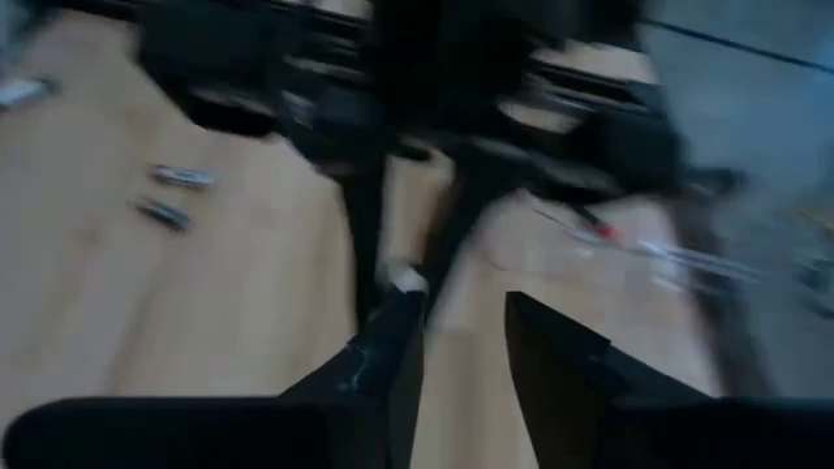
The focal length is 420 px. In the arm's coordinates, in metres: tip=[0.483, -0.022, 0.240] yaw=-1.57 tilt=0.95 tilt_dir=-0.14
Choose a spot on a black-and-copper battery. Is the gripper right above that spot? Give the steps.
Black-and-copper battery: pixel (170, 175)
Spot straight below the gripper: (368, 439)
Error right in the picture ≈ -0.194 m
Error up in the picture ≈ 0.204 m
Picture right, in the arm's axes = (cos(yaw), sin(yaw)) = (cos(-1.57), sin(-1.57)) = (0.001, -1.000)
Picture up, in the arm's axes = (-sin(yaw), cos(yaw)) = (1.000, 0.001)
Move = error right * picture right + error up * picture up = -0.194 * (0.001, -1.000) + 0.204 * (1.000, 0.001) = (0.204, 0.194) m
Goal = tip + move = (0.483, -0.022) + (0.204, 0.194) = (0.687, 0.172) m
Length of the move = sqrt(0.204^2 + 0.194^2) = 0.282 m
Lined up (within 0.02 m)? 0.282 >= 0.02, so no
